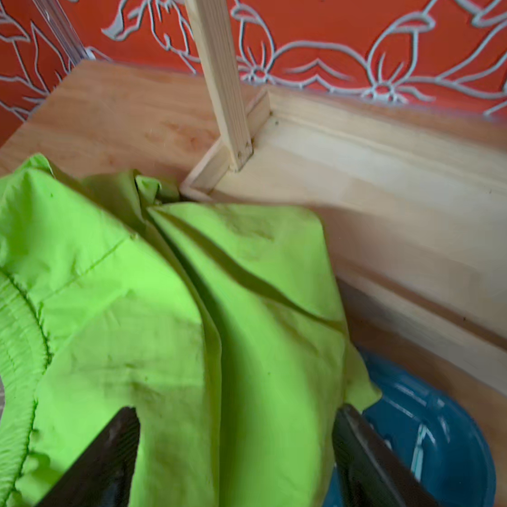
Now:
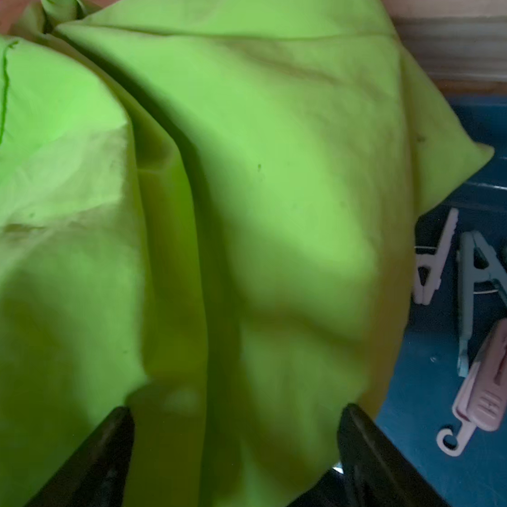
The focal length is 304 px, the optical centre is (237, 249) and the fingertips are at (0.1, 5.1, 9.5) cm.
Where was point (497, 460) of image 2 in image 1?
out of view
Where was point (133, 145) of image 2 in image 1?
[204, 340]
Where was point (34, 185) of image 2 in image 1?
[125, 334]
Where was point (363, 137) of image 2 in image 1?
[324, 387]
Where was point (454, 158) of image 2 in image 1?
[363, 397]
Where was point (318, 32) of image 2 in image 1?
[310, 309]
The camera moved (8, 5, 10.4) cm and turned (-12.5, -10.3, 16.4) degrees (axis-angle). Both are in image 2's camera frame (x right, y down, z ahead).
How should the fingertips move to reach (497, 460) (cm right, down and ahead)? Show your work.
In image 1: out of view, so can't triangulate
Estimated depth: about 16.3 cm
Right of the camera: about 14.0 cm
Down from the camera: about 10.6 cm
Offset = (right, down, depth) - fingertips = (14.0, 10.6, 16.3) - (0.1, 5.1, 9.5) = (13.9, 5.5, 6.8) cm
Between the fingers? no
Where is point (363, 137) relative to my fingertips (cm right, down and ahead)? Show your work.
In image 1: (324, 387)
Lens distortion: small, but non-square pixels can throw off triangulation
Estimated depth: about 11.5 cm
Right of the camera: about 4.8 cm
Down from the camera: about -4.0 cm
Offset = (right, down, depth) - fingertips = (4.8, -4.0, 11.5) - (0.1, 5.1, 9.5) = (4.7, -9.1, 2.0) cm
Between the fingers? no
